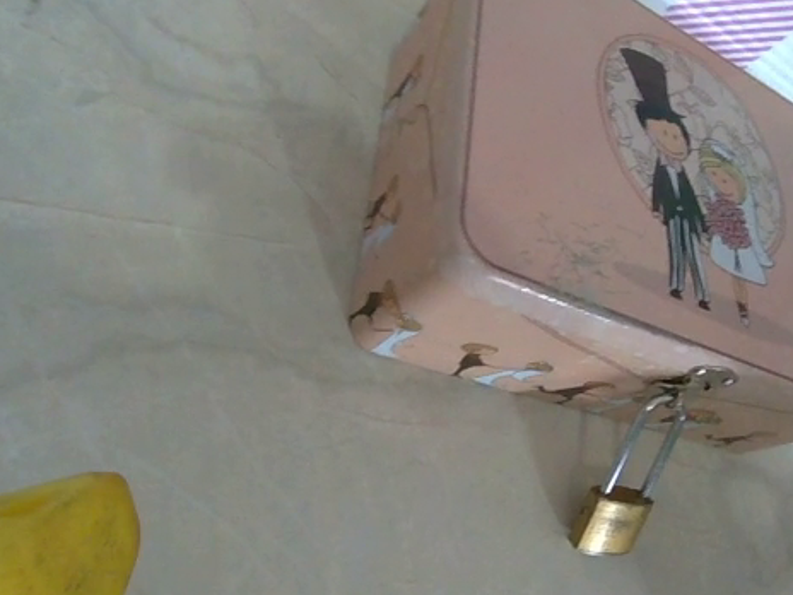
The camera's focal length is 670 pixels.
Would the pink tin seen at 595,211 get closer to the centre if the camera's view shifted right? Yes.
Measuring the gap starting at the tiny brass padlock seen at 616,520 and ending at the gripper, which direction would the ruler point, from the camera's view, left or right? Left.
